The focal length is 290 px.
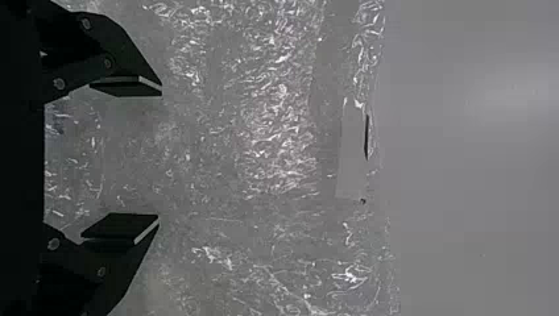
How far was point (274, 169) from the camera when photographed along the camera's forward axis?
0.180 meters

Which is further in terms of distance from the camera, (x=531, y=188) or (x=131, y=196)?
(x=531, y=188)

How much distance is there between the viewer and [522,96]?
0.732ft

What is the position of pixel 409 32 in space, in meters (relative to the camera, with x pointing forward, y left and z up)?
(0.218, -0.096, 0.096)

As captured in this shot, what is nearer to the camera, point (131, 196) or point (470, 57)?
point (131, 196)

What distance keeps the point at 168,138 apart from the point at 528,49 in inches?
11.29

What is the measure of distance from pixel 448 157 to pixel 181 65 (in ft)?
0.634

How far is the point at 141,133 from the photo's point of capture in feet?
0.568

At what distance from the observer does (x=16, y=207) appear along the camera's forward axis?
0.082 metres

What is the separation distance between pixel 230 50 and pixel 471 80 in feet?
0.600

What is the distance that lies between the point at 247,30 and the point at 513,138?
21.1 cm

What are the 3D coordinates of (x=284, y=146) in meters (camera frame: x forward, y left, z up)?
(0.182, 0.000, 0.006)

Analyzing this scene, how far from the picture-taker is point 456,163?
204 mm

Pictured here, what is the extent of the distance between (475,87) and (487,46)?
0.039 m

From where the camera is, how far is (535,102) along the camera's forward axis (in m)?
0.224

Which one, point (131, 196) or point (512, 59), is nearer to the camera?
point (131, 196)

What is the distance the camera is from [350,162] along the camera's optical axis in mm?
188

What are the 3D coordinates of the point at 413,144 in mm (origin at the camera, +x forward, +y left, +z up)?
(202, -91, 9)

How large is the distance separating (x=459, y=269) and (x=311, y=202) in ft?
0.364

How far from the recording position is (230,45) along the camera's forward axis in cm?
18.3

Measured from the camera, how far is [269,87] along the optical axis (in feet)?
0.603
